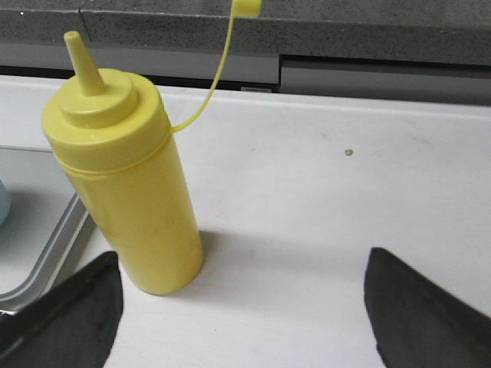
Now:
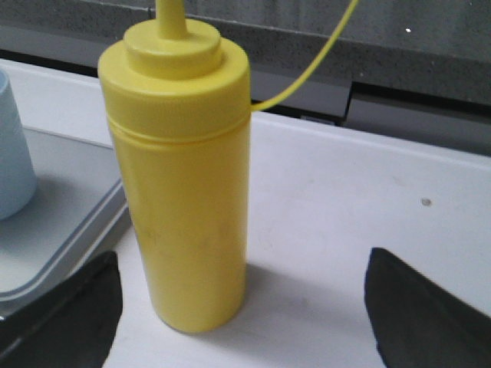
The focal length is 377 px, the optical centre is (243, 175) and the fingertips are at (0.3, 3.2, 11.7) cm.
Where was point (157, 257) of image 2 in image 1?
[121, 247]
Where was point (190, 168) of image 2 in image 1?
[131, 186]
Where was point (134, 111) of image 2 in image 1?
[78, 158]
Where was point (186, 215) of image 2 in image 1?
[136, 217]
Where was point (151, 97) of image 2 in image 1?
[88, 147]
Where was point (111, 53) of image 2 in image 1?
[47, 111]
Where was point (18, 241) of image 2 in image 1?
[8, 248]
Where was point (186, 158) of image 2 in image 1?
[127, 179]
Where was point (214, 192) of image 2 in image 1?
[154, 197]
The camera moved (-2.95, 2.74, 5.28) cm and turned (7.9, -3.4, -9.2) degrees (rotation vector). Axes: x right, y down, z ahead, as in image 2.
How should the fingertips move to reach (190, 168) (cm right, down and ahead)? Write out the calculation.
In image 1: (131, 186)
Lens distortion: small
With the camera's turn undone = (131, 186) rotated by (-7.9, 3.4, 9.2) degrees = (149, 221)
Parallax in y = 221 - 168 = 53 px
Pixels from centre = 221 - 175 = 46 px
Depth = (focal length * move down - pixels from centre * move ahead) / parallax = (377 * 2.74 - 46 * 5.28) / 53 = (1032.98 - 242.88) / 53 = 790.1 / 53 = 14.9 cm
Right of the camera = (x - centre x) * depth / focal length = (190 - 243) * 14.9 / 377 = -2.1 cm
Down from the camera = (y - centre y) * depth / focal length = (168 - 175) * 14.9 / 377 = -0.3 cm
Offset = (right, down, depth) - fingertips = (-2.1, -0.3, 14.9) - (0.3, 3.2, 11.7) = (-2.4, -3.5, 3.2) cm
Would the fingertips close on that exact spot? no
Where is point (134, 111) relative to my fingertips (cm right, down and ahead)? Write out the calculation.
In image 1: (78, 158)
Lens distortion: small
With the camera's turn undone = (78, 158) rotated by (-7.9, 3.4, 9.2) degrees = (105, 186)
Parallax in y = 186 - 111 = 75 px
Pixels from centre = 186 - 175 = 11 px
Depth = (focal length * move down - pixels from centre * move ahead) / parallax = (377 * 2.74 - 11 * 5.28) / 75 = (1032.98 - 58.08) / 75 = 974.9 / 75 = 13.0 cm
Right of the camera = (x - centre x) * depth / focal length = (134 - 243) * 13.0 / 377 = -3.8 cm
Down from the camera = (y - centre y) * depth / focal length = (111 - 175) * 13.0 / 377 = -2.2 cm
Offset = (right, down, depth) - fingertips = (-3.8, -2.2, 13.0) - (0.3, 3.2, 11.7) = (-4.1, -5.4, 1.3) cm
Would the fingertips close on that exact spot? no
